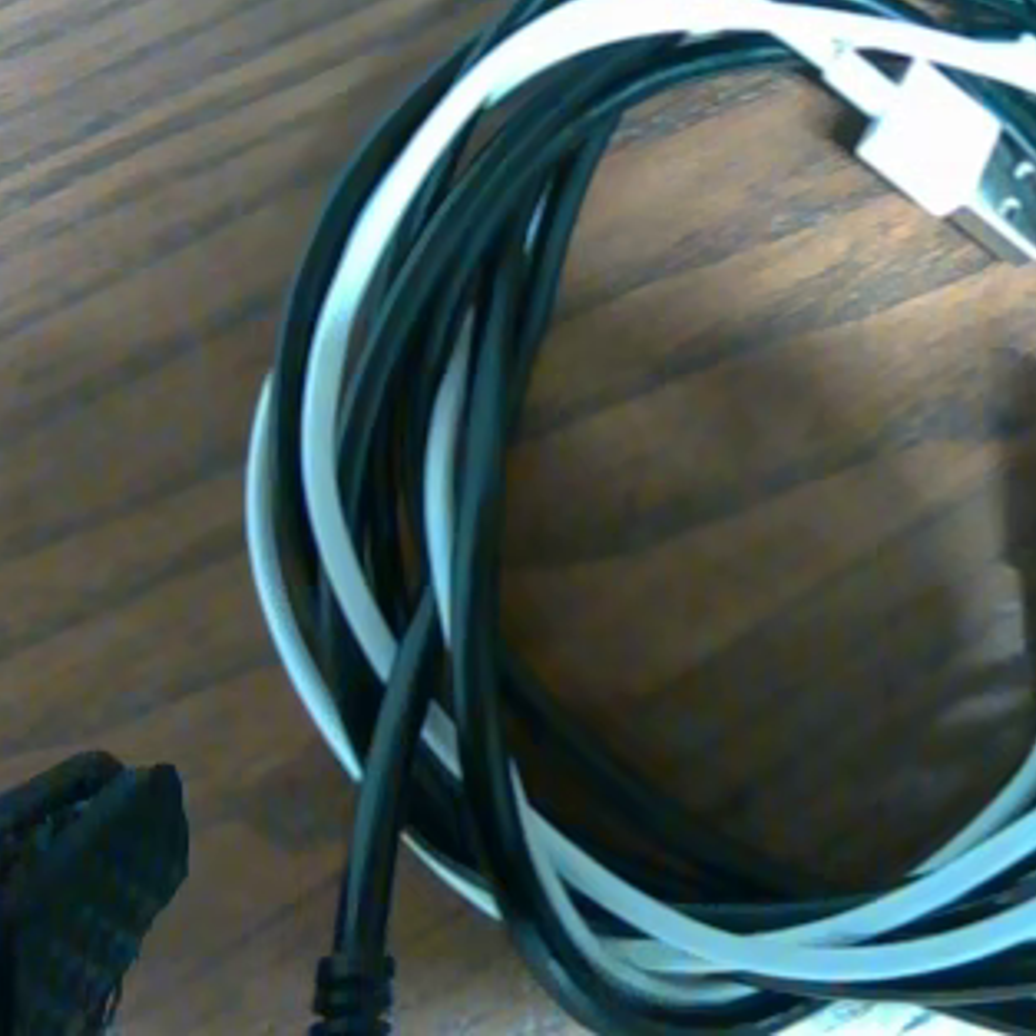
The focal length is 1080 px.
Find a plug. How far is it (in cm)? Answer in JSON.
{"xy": [941, 147], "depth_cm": 12.6}
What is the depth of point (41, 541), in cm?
12.6
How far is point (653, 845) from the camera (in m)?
0.120
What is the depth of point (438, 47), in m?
0.138
